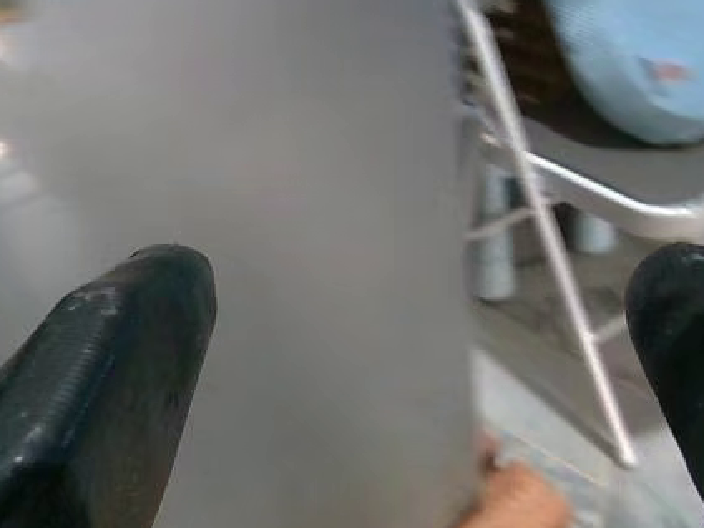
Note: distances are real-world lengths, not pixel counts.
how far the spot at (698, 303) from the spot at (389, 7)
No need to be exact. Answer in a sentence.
I'd say 12 inches.
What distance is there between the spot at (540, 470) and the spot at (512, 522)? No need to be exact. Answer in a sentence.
It comes to 10 inches.
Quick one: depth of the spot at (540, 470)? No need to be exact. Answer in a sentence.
I'd estimate 37 inches.
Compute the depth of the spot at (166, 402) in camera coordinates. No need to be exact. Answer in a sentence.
It's 3 inches away.
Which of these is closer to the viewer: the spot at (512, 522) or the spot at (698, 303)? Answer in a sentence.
It's the spot at (698, 303).
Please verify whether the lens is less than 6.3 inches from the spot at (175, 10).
Nope
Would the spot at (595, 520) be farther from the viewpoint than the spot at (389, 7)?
Yep
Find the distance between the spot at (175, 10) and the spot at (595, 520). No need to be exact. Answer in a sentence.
That's roughly 33 inches.
